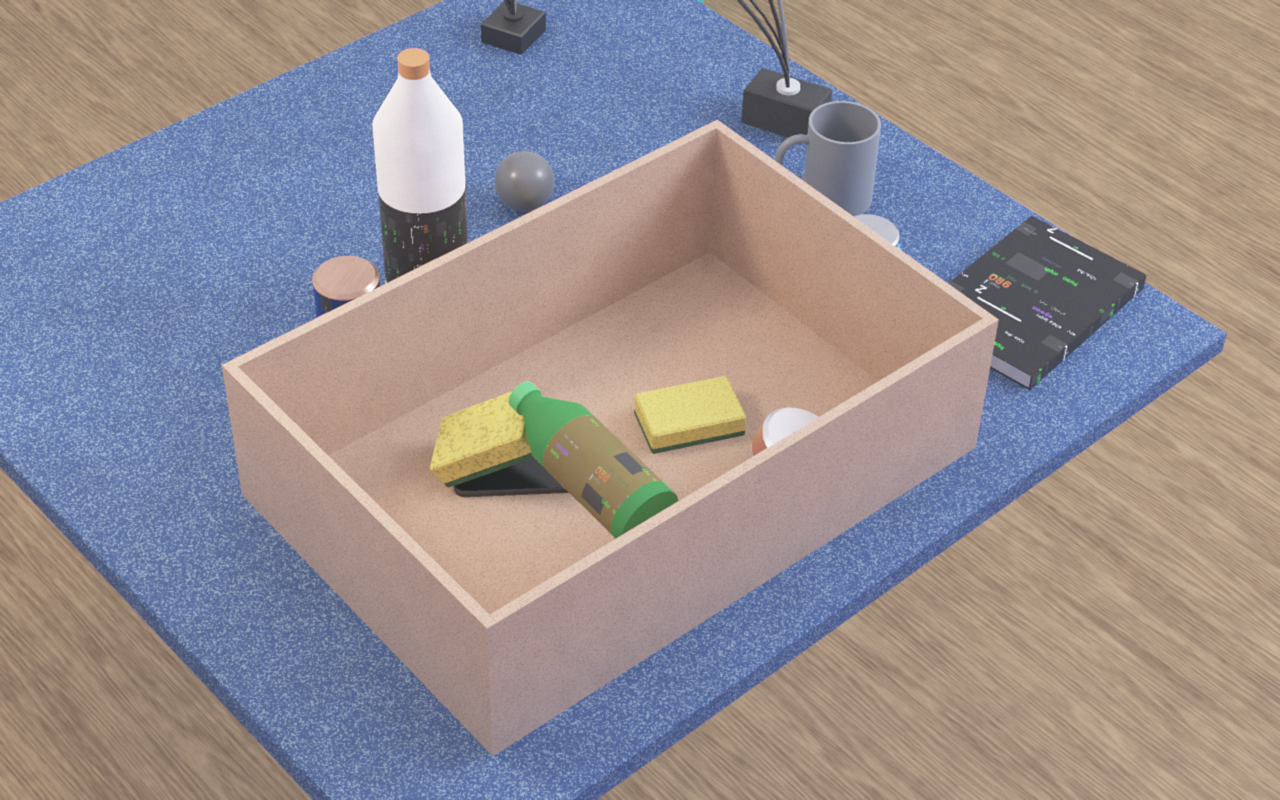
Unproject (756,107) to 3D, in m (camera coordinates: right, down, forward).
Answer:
(0.135, -0.339, 2.498)

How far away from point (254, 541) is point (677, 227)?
57.1 cm

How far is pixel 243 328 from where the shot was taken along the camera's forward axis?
224.9 centimetres

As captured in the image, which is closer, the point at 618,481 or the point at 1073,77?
the point at 618,481

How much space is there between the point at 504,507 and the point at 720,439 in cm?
23.0

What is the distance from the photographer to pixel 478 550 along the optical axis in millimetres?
2027

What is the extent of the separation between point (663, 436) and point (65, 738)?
1.302 metres

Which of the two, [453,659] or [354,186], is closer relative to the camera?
[453,659]

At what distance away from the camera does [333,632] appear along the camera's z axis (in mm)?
1956

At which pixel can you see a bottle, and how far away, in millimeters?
(590, 461), 1940 millimeters

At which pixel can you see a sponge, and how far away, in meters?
(479, 442), 2.042 meters

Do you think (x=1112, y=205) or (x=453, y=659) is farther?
(x=1112, y=205)

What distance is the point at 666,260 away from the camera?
2.305m

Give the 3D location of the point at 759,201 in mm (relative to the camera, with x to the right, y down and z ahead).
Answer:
(124, -205, 2231)

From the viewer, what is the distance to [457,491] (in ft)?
6.800

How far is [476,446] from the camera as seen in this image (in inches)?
80.32

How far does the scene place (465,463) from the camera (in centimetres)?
204.8

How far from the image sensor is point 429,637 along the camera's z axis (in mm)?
1853

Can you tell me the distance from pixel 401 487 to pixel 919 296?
534 millimetres
